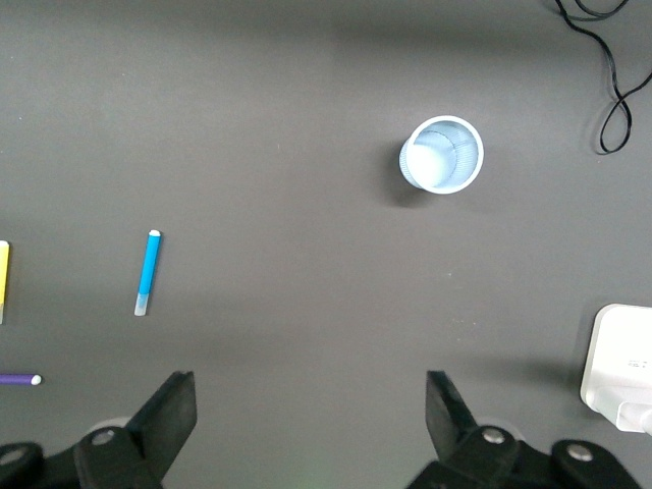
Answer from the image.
1. Can you tell how far the spot at pixel (495, 146) is from the camera, in centimeters? Digits only.
55
2. Can you tell how far the spot at pixel (94, 340) is from the camera, in centimeters? Digits only.
61
3. Can you tell how far the spot at pixel (125, 239) is from the camera, in centimeters? Digits only.
59
4. Can you tell how far the spot at pixel (124, 226) is from the camera, in centimeters? Digits only.
58
5. Can you tell how far the spot at pixel (276, 441) is from the camera, in centimeters? Digits only.
63
6. Can you tell how far the spot at pixel (535, 423) is from the camera, in centimeters? Digits only.
61
7. How far away from the viewer does the spot at pixel (616, 137) sit, in centimeters? Digits only.
54
